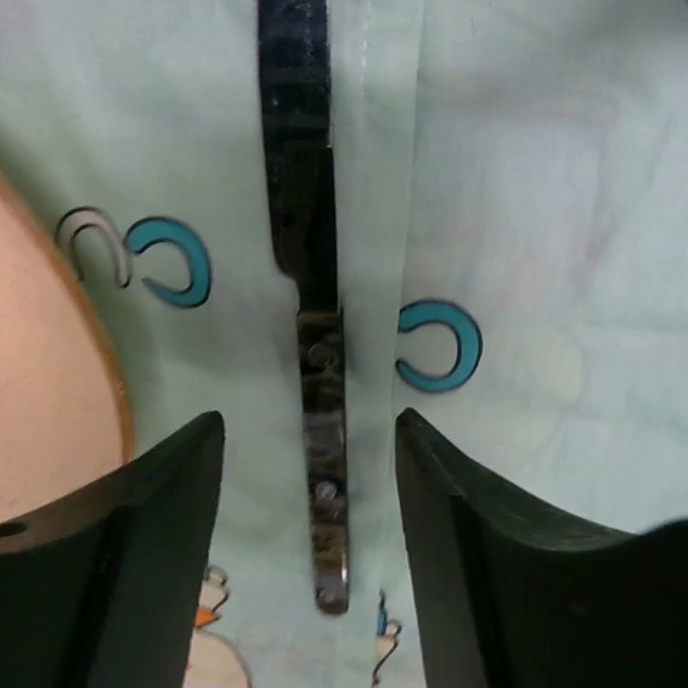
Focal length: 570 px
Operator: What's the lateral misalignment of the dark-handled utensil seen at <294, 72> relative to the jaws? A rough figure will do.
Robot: Left 2 mm
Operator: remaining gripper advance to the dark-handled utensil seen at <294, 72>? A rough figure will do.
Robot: 48 mm
